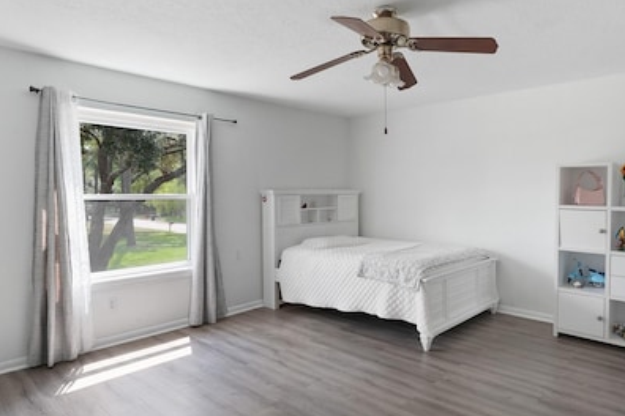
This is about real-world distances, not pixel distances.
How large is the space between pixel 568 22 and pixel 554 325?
2.58 metres

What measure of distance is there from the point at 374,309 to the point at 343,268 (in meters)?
0.53

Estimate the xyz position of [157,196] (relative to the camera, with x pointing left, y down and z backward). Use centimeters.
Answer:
(149, -12, -442)

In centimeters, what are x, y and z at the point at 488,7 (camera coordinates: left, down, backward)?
(-103, -117, -229)

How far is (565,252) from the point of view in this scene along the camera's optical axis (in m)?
3.62

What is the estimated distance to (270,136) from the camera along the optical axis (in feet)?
16.9

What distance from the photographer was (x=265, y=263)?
5031mm

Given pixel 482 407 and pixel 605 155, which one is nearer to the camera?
pixel 482 407

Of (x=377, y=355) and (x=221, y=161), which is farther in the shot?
(x=221, y=161)

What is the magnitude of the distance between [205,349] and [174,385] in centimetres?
67

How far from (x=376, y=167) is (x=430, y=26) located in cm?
309

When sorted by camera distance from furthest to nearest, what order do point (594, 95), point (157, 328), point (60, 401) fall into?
point (157, 328)
point (594, 95)
point (60, 401)

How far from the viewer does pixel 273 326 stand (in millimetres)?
4291

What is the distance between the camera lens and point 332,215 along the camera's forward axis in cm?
568

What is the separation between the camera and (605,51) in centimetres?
286

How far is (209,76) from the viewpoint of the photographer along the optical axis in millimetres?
4025

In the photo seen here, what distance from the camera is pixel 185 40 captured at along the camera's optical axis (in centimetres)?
310

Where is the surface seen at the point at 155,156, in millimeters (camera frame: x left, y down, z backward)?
(1508, -511, -4437)

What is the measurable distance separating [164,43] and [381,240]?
10.9 ft

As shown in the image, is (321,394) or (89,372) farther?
(89,372)

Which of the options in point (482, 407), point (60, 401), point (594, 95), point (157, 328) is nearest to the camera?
point (482, 407)

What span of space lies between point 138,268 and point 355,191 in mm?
2802

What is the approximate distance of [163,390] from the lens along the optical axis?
10.1 feet
